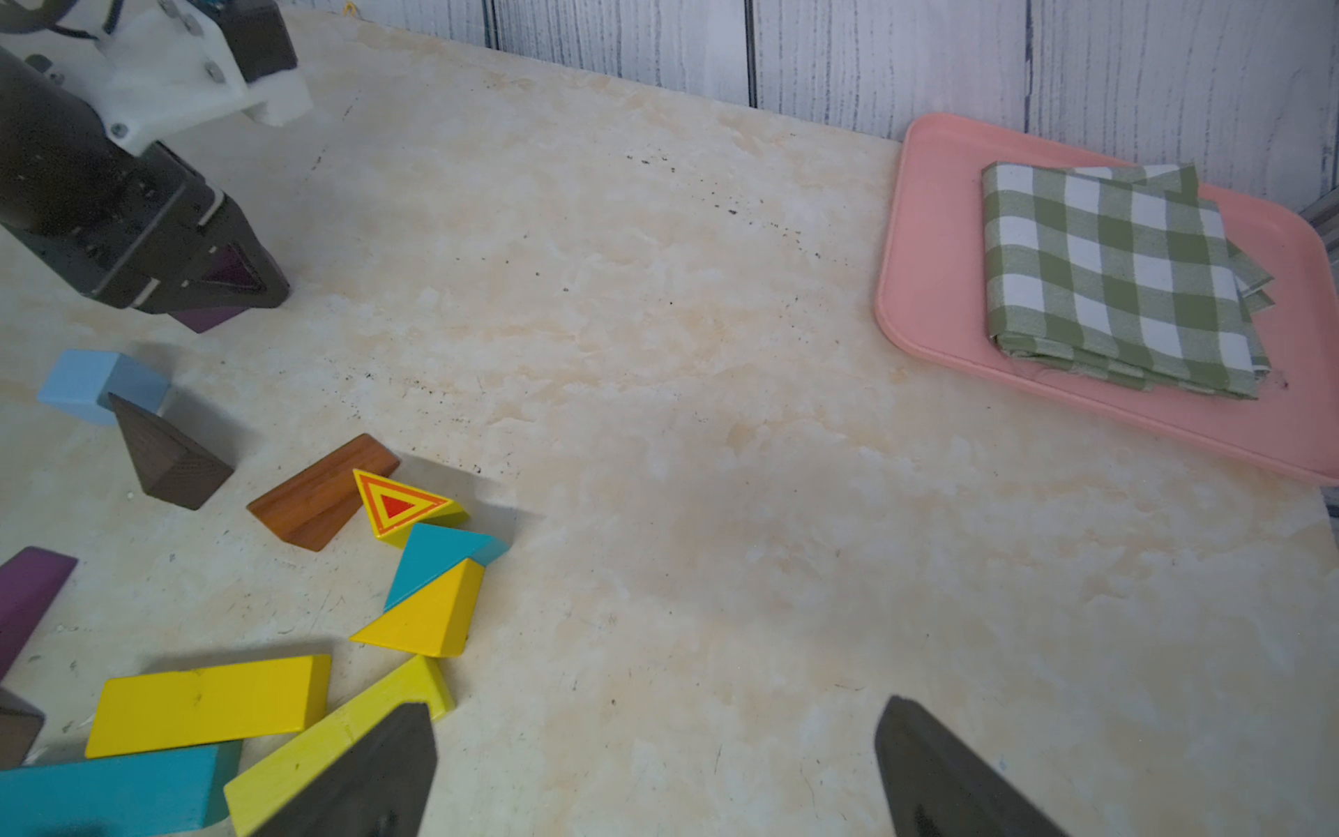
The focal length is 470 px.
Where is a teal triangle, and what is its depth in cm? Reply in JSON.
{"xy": [439, 547], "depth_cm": 22.2}
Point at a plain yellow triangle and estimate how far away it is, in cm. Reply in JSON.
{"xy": [425, 626], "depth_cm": 21.1}
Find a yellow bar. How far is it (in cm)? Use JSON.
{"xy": [216, 704], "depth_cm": 21.0}
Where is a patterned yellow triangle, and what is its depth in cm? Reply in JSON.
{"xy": [397, 503], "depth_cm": 22.9}
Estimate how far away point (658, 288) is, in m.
0.315
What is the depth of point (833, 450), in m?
0.278
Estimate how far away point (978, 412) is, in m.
0.291
